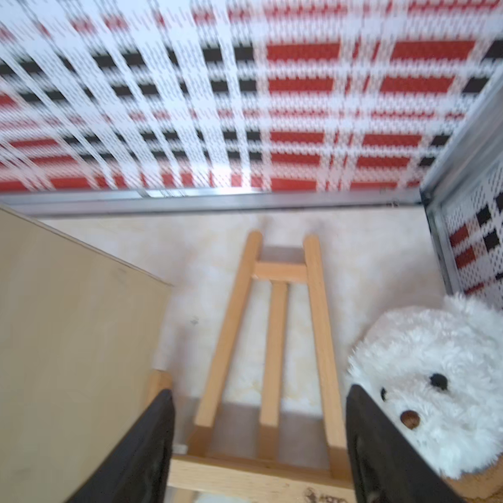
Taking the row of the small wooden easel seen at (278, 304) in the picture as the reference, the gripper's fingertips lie below it.
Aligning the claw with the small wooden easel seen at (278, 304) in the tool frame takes 3 centimeters to the right and 12 centimeters down.
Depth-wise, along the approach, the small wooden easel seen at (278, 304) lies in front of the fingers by 20 centimeters.
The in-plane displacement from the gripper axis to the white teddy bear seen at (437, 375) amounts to 14 centimeters to the right and 10 centimeters down.
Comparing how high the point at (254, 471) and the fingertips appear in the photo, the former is lower.
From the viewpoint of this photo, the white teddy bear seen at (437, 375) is 22 centimeters away.
